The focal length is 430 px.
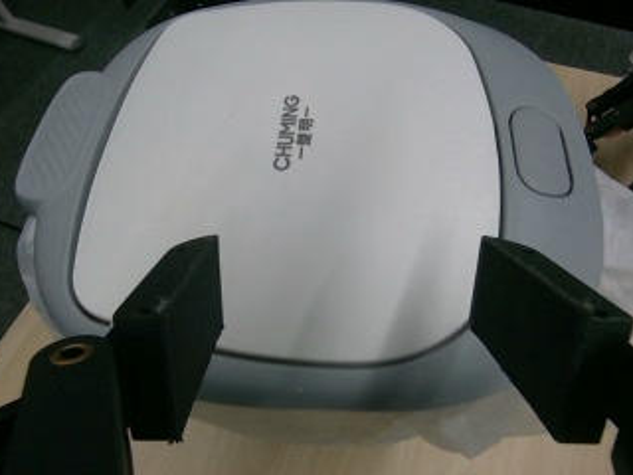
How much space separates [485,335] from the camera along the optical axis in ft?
0.319

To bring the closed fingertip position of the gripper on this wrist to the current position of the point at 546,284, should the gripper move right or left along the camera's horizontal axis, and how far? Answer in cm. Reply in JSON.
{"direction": "right", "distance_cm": 3.3}

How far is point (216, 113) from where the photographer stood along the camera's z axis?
0.573 ft

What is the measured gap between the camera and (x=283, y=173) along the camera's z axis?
158mm

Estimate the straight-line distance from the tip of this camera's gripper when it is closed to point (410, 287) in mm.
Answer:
32

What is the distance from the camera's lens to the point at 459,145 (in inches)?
6.31

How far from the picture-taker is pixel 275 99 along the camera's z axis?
0.576 feet

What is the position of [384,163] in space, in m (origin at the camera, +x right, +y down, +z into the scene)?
(0.025, -0.027, 0.158)

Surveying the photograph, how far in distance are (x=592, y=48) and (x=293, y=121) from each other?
170.9 centimetres

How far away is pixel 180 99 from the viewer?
7.10 inches

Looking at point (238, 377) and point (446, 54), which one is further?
point (446, 54)

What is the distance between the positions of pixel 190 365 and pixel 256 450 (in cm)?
30.2

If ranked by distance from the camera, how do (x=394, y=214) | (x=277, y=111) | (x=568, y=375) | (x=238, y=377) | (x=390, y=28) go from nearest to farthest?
1. (x=568, y=375)
2. (x=238, y=377)
3. (x=394, y=214)
4. (x=277, y=111)
5. (x=390, y=28)

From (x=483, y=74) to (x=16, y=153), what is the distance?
1625 millimetres

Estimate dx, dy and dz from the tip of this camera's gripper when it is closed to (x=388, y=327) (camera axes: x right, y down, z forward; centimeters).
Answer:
(1.4, 2.0, 1.7)

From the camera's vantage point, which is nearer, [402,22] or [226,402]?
[226,402]

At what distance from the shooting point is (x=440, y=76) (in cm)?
17.7

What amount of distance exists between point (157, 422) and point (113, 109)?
0.490ft

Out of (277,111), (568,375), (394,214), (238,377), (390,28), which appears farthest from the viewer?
(390,28)

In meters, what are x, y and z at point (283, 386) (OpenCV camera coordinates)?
(-0.010, 0.044, 0.127)

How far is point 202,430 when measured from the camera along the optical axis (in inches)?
13.83

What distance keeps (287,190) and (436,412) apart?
0.089 meters

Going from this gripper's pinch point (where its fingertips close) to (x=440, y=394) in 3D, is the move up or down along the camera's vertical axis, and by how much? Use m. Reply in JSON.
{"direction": "down", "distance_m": 0.039}

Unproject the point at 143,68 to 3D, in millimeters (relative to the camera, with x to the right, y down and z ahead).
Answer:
(-78, -76, 191)

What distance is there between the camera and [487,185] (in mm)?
152

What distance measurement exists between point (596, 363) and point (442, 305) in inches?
2.51

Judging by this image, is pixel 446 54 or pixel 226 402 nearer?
pixel 226 402
